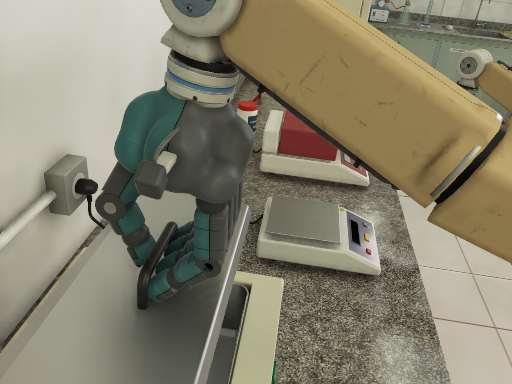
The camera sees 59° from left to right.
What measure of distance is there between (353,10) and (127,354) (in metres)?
2.131

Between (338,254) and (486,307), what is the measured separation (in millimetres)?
1762

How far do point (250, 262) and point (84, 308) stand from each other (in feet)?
2.253

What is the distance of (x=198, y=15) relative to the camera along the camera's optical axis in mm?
320

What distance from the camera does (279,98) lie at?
33.4 centimetres

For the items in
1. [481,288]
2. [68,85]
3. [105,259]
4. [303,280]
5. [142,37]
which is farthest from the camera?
[481,288]

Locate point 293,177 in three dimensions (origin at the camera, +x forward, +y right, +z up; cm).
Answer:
(151.4, 12.5, 4.8)

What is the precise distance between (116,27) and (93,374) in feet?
2.707

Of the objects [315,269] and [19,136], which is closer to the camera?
[19,136]

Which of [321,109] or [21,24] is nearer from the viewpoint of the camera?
[321,109]

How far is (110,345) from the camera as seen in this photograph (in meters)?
0.404

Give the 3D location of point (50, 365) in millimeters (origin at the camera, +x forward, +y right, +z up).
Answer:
(379, -172, -145)

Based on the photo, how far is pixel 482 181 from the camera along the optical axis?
0.860 ft

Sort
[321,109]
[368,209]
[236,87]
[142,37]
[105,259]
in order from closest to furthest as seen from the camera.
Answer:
[321,109]
[105,259]
[142,37]
[368,209]
[236,87]

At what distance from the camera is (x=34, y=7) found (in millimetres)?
698

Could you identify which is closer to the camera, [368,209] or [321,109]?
[321,109]

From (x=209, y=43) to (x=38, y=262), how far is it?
639 mm

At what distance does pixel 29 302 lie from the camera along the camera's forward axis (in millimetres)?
806

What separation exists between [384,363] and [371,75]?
0.735m

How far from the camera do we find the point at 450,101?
27.0cm

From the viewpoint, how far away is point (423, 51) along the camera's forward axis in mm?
4602

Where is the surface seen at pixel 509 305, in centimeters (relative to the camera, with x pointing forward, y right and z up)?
(244.2, 136.6, -61.2)

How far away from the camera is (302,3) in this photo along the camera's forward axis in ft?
0.959
